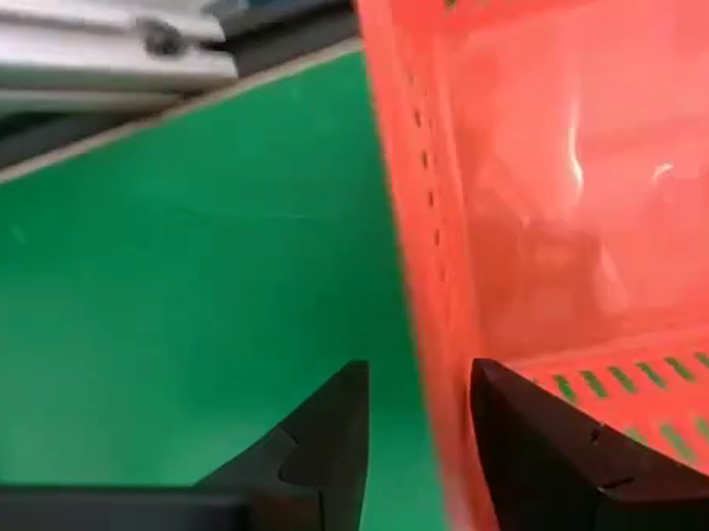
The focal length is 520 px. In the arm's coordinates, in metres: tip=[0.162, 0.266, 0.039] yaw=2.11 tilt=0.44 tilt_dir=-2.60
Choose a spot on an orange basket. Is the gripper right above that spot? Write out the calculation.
Orange basket: at (631, 138)
Where the gripper would land: (407, 369)
Offset right in the image ≈ 0.062 m
Offset up in the image ≈ 0.063 m
Image right, in the arm's axes = (cos(yaw), sin(yaw)) = (cos(2.11), sin(2.11)) = (-0.513, 0.858)
Image up, in the arm's axes = (-sin(yaw), cos(yaw)) = (-0.858, -0.513)
Move = offset right * image right + offset up * image up = 0.062 * (-0.513, 0.858) + 0.063 * (-0.858, -0.513) = (-0.086, 0.021) m
New position = tip + move = (0.162, 0.266) + (-0.086, 0.021) = (0.076, 0.287) m
Length of the move = sqrt((-0.086)^2 + 0.021^2) = 0.089 m
Lined up (within 0.02 m)? 0.089 >= 0.02, so no
